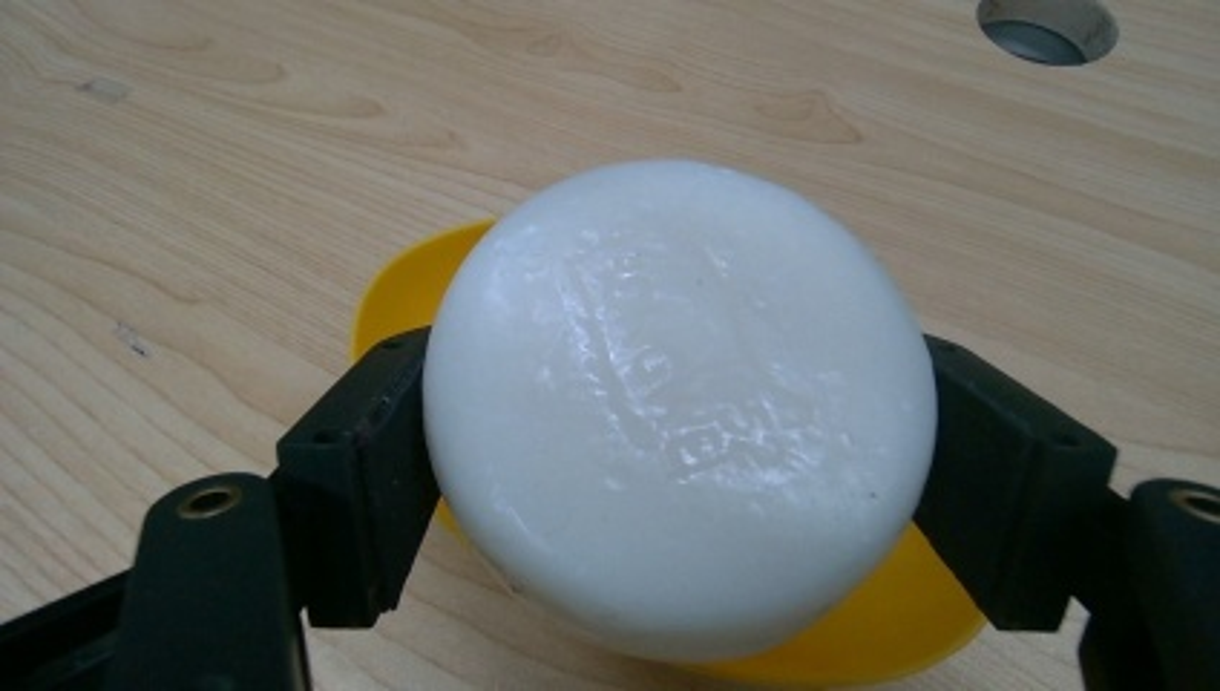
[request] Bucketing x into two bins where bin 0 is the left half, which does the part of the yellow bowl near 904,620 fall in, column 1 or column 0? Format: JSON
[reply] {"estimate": "column 1"}
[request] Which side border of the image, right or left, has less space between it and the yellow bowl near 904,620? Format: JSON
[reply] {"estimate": "right"}
